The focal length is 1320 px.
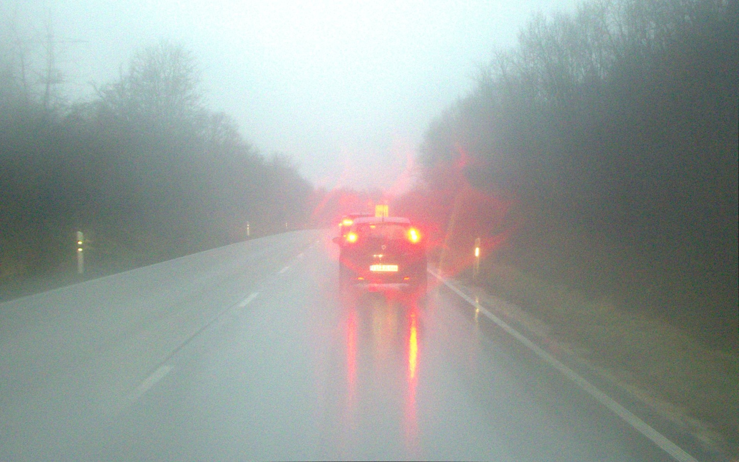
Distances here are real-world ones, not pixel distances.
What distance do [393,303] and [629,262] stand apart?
39.5ft

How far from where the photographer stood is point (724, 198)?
910 inches

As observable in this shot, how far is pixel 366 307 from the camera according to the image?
23799mm

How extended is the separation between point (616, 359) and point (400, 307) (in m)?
10.2

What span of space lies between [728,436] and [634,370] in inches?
158

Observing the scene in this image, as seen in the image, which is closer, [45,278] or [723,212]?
[723,212]

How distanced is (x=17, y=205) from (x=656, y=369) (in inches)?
1212

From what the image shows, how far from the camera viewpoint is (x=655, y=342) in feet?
53.6

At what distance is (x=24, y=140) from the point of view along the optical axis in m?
40.5

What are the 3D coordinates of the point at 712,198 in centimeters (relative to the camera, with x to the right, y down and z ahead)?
(626, -50, 2386)

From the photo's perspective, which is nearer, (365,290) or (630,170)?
(365,290)

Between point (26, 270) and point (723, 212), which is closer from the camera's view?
point (723, 212)

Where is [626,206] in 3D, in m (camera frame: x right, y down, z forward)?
(6.75, -0.52, 34.28)

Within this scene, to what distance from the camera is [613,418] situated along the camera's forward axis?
1022 centimetres

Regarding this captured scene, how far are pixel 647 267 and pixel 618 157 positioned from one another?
9.56 ft

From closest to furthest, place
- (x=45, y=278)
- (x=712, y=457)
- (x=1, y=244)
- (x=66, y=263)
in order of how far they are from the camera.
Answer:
(x=712, y=457) → (x=45, y=278) → (x=66, y=263) → (x=1, y=244)

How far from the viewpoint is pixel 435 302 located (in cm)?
2381

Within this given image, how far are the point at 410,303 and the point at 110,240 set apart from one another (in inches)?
392

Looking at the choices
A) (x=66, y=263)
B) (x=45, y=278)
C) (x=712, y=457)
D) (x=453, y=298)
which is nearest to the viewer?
(x=712, y=457)

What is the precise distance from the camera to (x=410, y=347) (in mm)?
23661

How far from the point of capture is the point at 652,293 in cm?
3358

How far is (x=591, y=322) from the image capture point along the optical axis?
18.5 m

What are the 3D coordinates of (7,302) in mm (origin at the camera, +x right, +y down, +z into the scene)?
(-5966, 1259, 21847)
